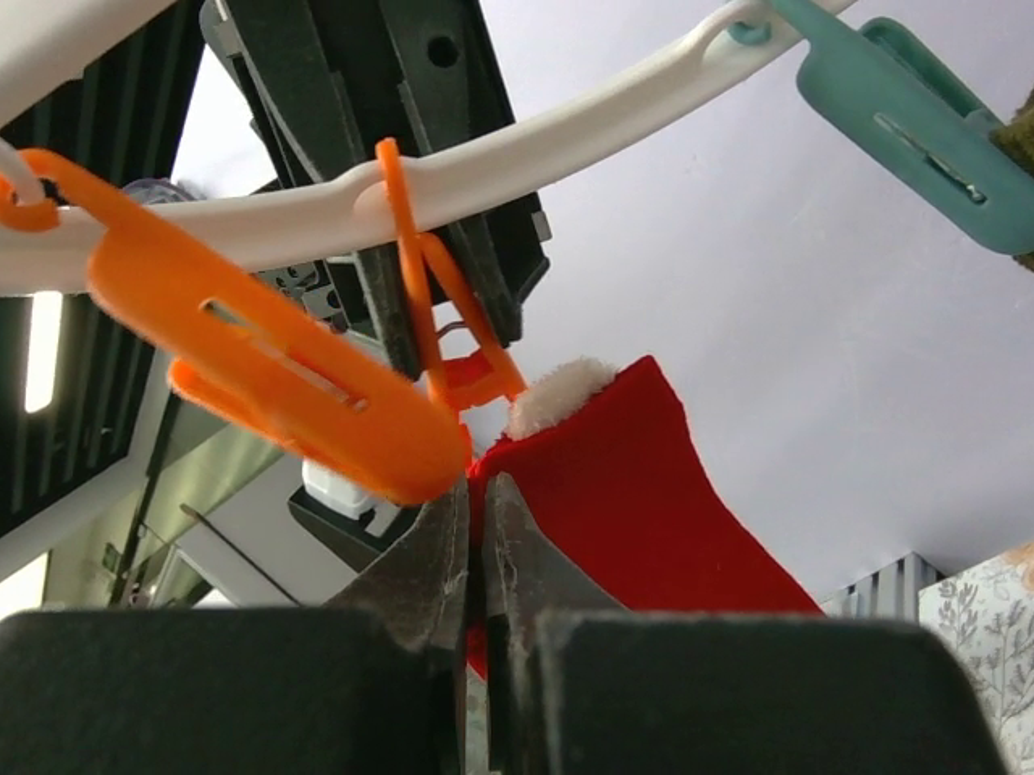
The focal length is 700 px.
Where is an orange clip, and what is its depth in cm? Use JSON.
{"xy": [265, 367], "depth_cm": 10.6}
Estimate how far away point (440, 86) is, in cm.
16.4
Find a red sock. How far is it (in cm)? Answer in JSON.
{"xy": [632, 515], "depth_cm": 17.3}
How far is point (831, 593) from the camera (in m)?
0.747
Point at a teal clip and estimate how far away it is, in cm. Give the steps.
Position in the image: (874, 81)
Endpoints: (877, 160), (951, 72)
Apparent span = √((951 − 877)² + (160 − 72)²) = 115 px
Physical span ≈ 2.1 cm
Distance = focal length × physical span / apparent span = 700 × 2.1 / 115 = 12.8 cm
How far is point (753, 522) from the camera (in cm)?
75.3
